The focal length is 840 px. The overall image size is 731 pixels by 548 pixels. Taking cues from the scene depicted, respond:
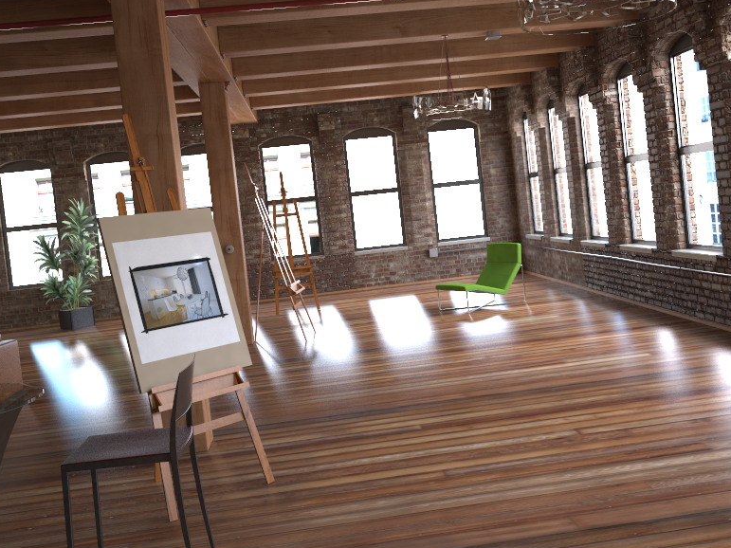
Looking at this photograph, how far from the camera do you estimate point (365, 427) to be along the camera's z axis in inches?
225

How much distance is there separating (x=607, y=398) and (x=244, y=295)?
5.22m

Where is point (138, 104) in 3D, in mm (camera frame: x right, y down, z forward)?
(-1444, -1081, 5373)

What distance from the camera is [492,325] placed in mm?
9360

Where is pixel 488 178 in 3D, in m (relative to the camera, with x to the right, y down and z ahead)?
(2.21, -1.71, 14.89)

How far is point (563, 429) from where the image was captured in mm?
5131

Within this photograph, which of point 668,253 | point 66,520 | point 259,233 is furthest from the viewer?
point 259,233

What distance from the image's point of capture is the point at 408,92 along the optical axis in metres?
12.8

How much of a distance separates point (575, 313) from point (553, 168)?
3.94 metres

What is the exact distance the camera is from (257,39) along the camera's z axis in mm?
8254

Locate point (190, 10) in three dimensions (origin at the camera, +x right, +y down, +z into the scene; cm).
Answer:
(-129, -193, 614)

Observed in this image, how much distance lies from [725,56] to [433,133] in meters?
8.15

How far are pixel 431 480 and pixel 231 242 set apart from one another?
19.2 feet

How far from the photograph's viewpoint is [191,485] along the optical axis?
4.88 metres

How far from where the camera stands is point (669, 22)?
25.8ft

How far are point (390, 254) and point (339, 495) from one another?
34.6ft

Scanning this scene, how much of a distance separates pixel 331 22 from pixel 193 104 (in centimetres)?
481

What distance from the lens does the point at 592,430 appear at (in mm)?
5026

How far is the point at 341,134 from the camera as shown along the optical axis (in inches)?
575

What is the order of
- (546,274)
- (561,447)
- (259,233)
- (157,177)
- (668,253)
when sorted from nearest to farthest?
(561,447), (157,177), (668,253), (546,274), (259,233)

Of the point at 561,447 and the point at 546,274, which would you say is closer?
the point at 561,447

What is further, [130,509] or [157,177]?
[157,177]

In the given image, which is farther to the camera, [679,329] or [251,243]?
[251,243]
